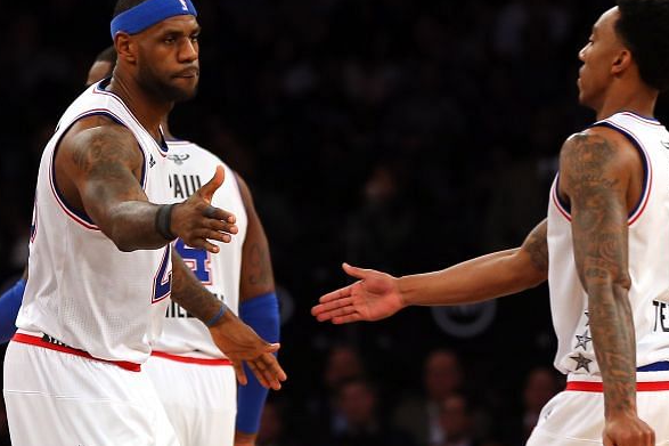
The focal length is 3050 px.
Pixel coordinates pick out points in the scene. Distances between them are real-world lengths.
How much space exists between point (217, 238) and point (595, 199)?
1344mm

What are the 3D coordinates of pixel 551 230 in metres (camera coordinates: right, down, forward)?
(0.72, 0.03, 10.12)

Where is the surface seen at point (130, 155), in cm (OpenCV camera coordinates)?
(-64, -21, 961)

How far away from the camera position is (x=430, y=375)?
68.5 ft

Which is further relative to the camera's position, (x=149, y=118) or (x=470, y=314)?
(x=470, y=314)

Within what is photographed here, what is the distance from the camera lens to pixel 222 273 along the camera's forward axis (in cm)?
1294

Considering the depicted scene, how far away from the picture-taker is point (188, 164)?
12875 millimetres

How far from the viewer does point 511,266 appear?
10978 millimetres

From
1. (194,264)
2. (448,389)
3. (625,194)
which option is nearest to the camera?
(625,194)

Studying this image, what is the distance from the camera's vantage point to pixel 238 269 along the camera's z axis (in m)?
13.2

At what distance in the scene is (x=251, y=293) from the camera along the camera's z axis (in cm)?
1335

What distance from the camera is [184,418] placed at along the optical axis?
12550 millimetres

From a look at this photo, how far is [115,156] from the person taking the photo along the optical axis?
31.1ft

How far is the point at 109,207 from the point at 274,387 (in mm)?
2150

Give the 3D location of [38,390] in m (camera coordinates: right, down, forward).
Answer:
(-0.95, 0.54, 9.80)

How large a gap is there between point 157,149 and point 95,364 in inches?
34.9

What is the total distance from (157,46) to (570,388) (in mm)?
1881

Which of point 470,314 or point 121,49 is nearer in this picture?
point 121,49

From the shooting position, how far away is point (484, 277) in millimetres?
11010

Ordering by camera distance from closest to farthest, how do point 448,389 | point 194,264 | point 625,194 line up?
point 625,194 < point 194,264 < point 448,389

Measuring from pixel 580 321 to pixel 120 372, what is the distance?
1.51 metres

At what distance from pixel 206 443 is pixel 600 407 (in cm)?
334

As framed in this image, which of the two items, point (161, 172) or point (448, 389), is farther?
point (448, 389)
